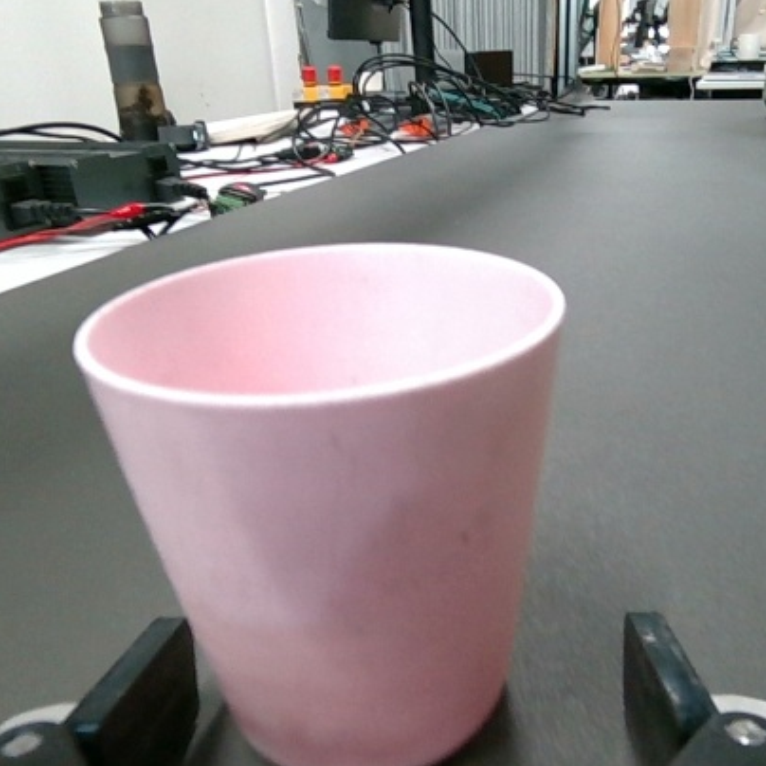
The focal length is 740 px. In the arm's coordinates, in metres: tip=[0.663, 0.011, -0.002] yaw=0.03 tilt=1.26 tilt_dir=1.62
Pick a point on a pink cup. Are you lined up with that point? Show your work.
Pink cup: at (330, 503)
Going straight down, the gripper lands at: (413, 664)
Error right in the picture ≈ -0.002 m
Error up in the picture ≈ -0.046 m (measured in the arm's xy plane; from this camera angle, the point appears above the landing spot)
Picture right, in the arm's axes = (cos(yaw), sin(yaw)) = (cos(0.03), sin(0.03)) = (1.000, 0.030)
Picture up, in the arm's axes = (-sin(yaw), cos(yaw)) = (-0.030, 1.000)
Move = error right * picture right + error up * picture up = -0.002 * (1.000, 0.030) + (-0.046) * (-0.030, 1.000) = (-0.001, -0.046) m
Goal = tip + move = (0.663, 0.011) + (-0.001, -0.046) = (0.662, -0.035) m
Distance to move = sqrt((-0.001)^2 + (-0.046)^2) = 0.046 m
Lined up (within 0.02 m)? 0.046 >= 0.02, so no
